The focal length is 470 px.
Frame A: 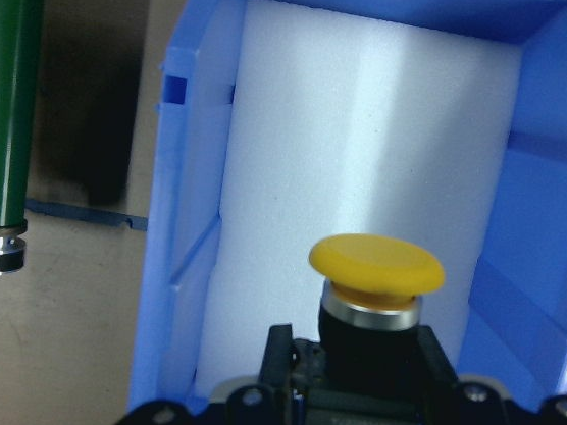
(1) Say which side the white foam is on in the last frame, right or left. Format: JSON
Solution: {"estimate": "right"}
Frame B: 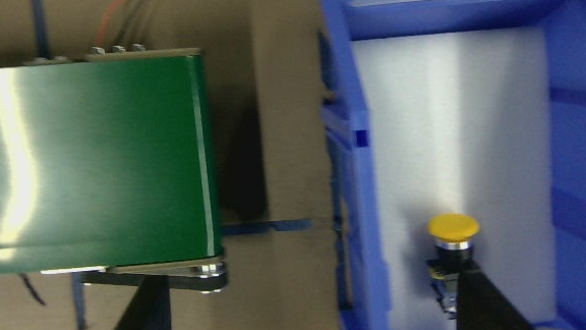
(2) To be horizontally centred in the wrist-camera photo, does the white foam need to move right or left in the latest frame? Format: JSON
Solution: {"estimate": "left"}
